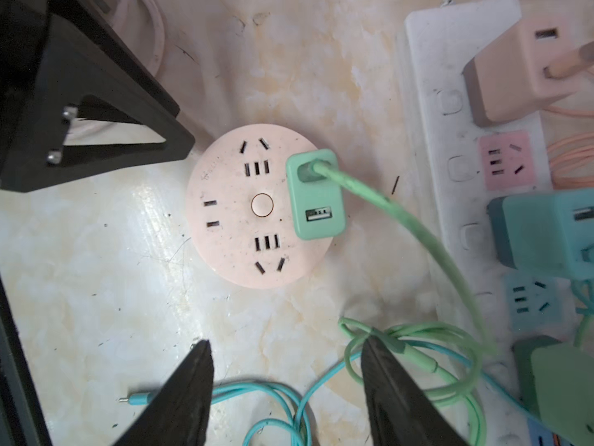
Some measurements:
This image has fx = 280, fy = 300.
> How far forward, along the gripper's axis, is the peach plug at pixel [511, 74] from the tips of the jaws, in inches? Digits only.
3.8
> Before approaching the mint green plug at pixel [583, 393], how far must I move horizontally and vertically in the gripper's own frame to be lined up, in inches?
right 5.7 and down 2.1
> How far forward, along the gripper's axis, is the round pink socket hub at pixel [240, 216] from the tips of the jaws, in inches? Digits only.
3.6
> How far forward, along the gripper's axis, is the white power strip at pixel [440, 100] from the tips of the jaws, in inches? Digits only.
5.0
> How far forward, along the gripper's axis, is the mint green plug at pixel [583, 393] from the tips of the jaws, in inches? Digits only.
0.8
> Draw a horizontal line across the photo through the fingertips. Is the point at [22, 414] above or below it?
below
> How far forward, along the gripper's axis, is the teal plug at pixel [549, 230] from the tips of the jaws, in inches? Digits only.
2.2
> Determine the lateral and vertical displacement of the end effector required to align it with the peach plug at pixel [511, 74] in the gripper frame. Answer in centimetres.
right 11.7 and up 7.7
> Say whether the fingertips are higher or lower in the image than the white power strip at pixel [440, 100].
lower
